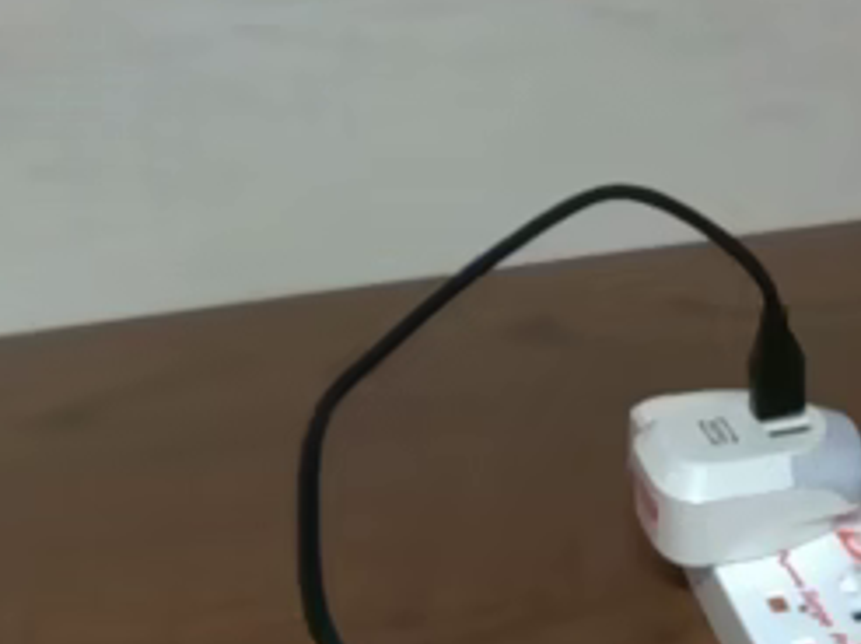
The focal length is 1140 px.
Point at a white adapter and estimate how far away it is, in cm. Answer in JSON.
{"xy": [750, 484], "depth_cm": 33.3}
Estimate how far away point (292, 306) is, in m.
0.599
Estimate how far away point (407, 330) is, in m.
0.558
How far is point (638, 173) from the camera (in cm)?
59.6
